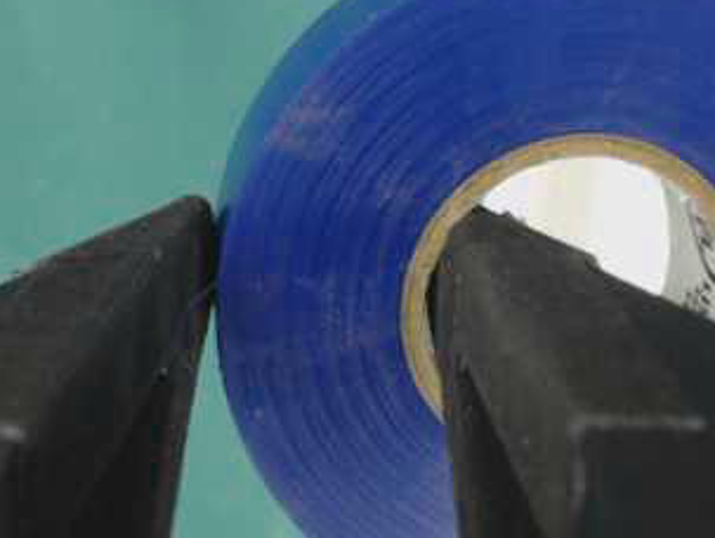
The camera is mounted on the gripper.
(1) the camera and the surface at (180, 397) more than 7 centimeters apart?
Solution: Yes
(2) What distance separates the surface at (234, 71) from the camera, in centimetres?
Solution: About 36.0 centimeters.
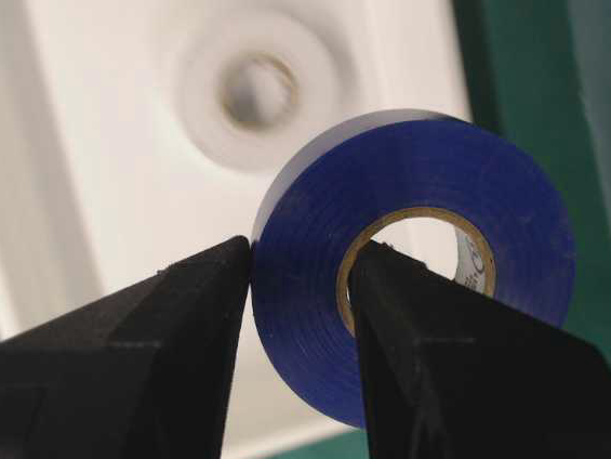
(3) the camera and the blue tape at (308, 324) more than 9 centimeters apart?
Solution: Yes
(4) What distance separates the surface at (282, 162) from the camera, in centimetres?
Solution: About 33.5 centimeters.
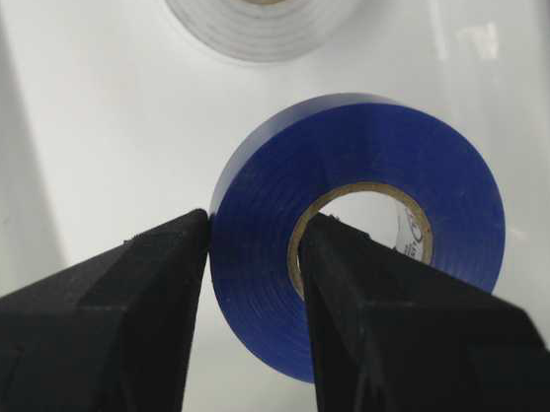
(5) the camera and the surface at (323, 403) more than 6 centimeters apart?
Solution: Yes
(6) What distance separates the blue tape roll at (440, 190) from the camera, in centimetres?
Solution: About 15.1 centimeters.
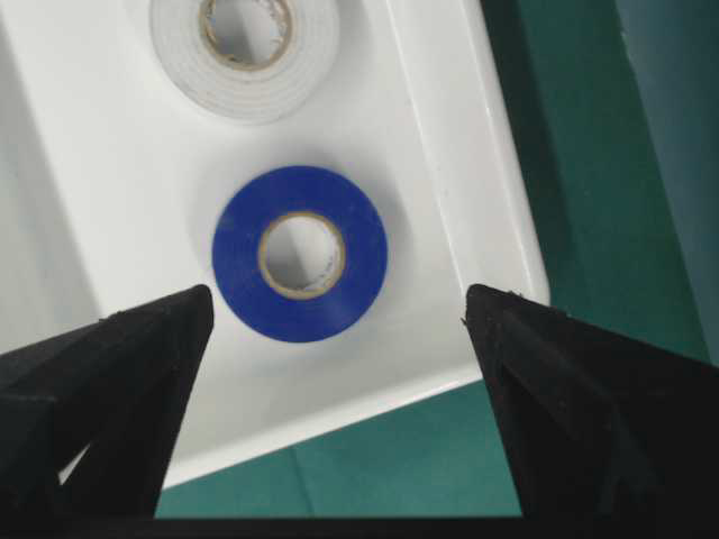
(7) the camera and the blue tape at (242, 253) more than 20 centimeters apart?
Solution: Yes
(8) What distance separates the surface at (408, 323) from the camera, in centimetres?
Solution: About 33.7 centimeters.
